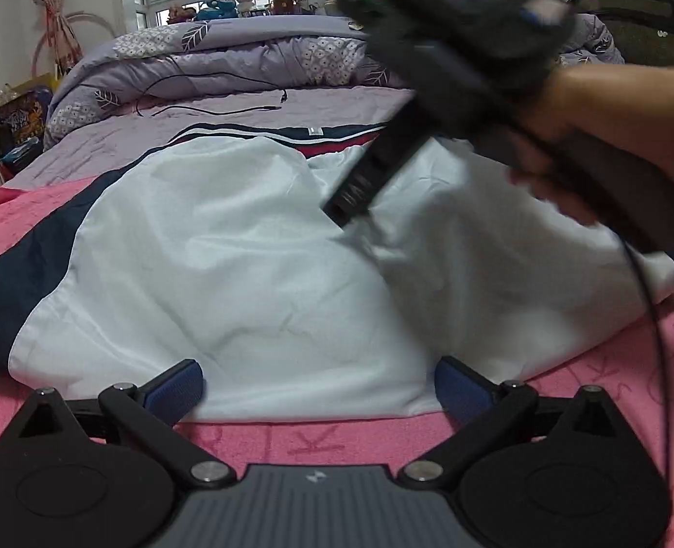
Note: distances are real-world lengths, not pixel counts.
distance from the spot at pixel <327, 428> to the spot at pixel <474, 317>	8 cm
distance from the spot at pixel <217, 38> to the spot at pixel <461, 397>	95 cm
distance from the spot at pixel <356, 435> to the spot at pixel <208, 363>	7 cm
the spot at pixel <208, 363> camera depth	14 cm
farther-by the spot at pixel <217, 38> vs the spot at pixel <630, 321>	58 cm
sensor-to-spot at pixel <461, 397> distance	11 cm
